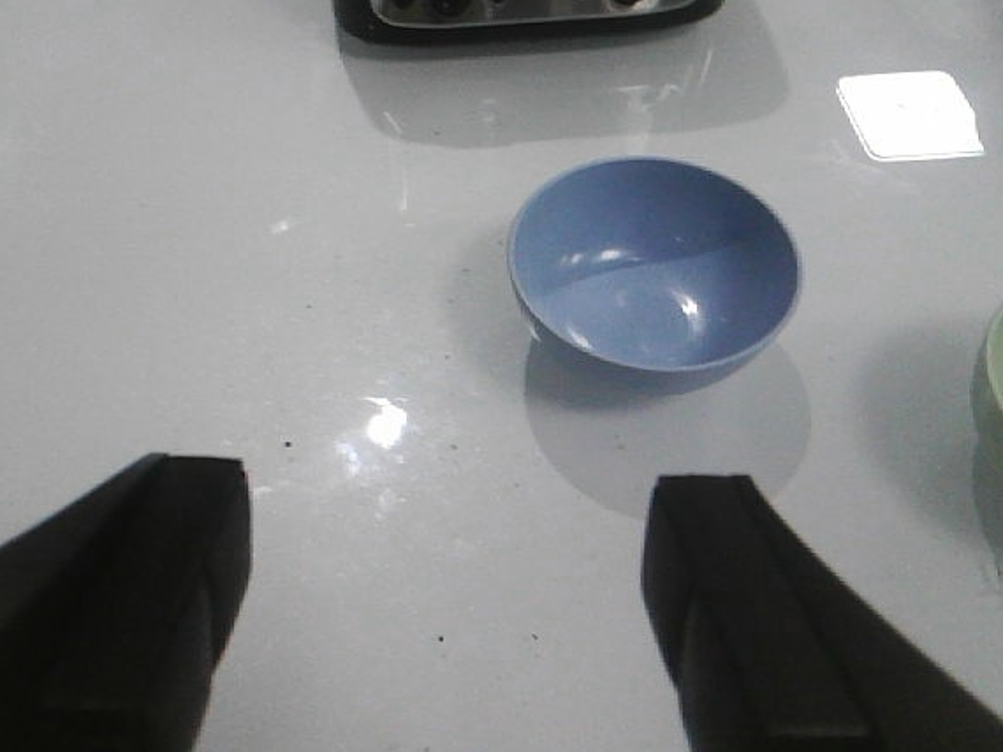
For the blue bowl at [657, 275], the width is 13.2 cm.
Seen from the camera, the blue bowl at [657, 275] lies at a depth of 45.9 cm.
